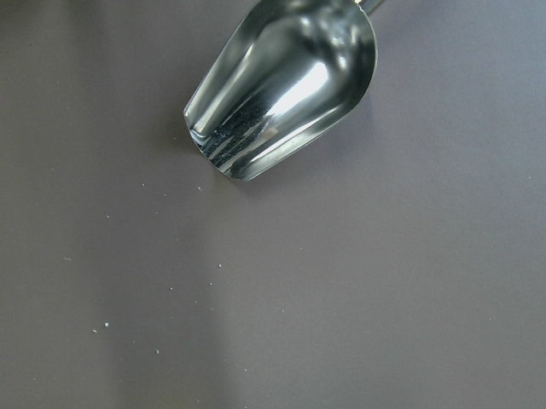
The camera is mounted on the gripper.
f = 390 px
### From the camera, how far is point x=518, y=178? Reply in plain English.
Somewhere near 31 cm.

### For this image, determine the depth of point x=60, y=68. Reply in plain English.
The camera is 30 cm from point x=60, y=68.

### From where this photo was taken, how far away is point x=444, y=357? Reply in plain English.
Estimated at 31 cm.

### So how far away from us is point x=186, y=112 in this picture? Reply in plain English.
Maybe 29 cm.

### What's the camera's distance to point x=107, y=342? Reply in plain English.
I'd estimate 31 cm.

